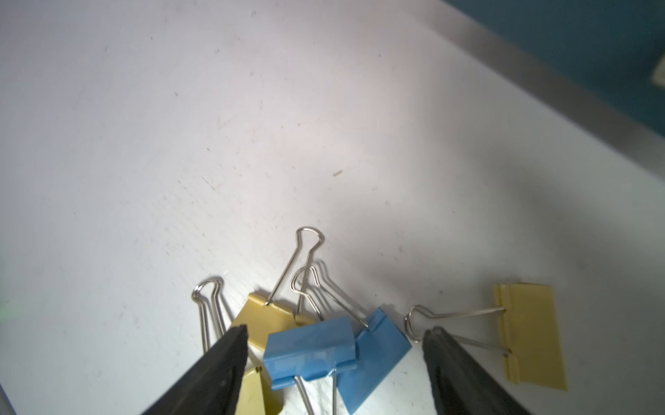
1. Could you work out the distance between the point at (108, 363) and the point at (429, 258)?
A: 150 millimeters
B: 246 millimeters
B: 246 millimeters
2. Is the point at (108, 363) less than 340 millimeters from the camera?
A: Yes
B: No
A: Yes
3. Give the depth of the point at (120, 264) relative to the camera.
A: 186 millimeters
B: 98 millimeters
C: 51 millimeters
A: 186 millimeters
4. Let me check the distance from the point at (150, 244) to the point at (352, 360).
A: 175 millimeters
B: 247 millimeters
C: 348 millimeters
A: 175 millimeters
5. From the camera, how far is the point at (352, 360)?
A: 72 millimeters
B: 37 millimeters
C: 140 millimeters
C: 140 millimeters
